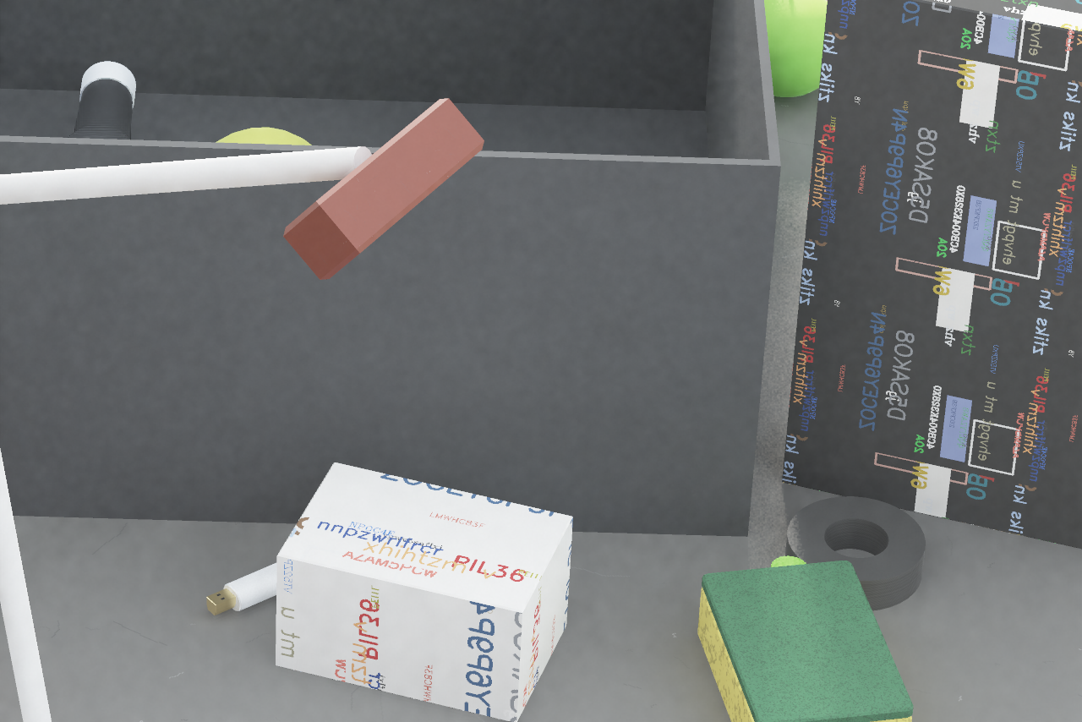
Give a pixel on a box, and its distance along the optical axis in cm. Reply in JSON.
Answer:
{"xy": [423, 591], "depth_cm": 209.6}

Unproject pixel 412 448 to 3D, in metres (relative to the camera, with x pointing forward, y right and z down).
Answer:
(2.217, -0.063, 0.043)

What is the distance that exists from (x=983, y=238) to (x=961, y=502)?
6.21 inches

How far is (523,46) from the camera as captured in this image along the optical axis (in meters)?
2.545

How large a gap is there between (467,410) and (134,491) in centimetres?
17.2

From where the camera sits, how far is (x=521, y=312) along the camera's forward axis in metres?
2.170

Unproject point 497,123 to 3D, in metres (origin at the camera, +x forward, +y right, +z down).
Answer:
(2.551, -0.025, -0.135)

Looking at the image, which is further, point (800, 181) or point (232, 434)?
point (800, 181)

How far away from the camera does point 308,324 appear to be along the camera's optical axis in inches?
85.55

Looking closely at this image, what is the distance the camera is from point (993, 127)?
2135mm

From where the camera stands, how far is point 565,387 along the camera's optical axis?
2.196m

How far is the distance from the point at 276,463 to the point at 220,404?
0.147 ft

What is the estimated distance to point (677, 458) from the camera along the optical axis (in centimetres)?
222.2

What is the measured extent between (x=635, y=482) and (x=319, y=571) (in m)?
0.197

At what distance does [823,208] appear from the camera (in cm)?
218.9

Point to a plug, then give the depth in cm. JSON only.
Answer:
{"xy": [244, 591], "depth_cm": 217.8}

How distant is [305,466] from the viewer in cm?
222.2

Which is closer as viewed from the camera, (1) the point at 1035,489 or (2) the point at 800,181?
(1) the point at 1035,489
